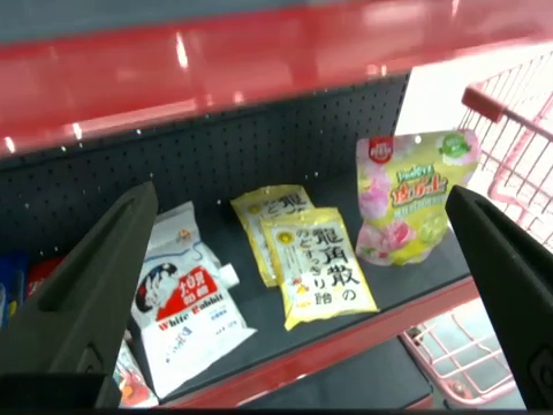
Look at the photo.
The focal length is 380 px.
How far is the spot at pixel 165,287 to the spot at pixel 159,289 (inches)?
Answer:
0.3 in
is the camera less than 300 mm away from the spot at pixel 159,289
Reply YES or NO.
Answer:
NO
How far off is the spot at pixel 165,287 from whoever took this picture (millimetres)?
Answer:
About 505 mm from the camera.
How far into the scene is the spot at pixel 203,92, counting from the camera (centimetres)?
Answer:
Depth: 18.1 cm.
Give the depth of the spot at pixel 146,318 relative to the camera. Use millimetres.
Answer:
About 482 mm from the camera.
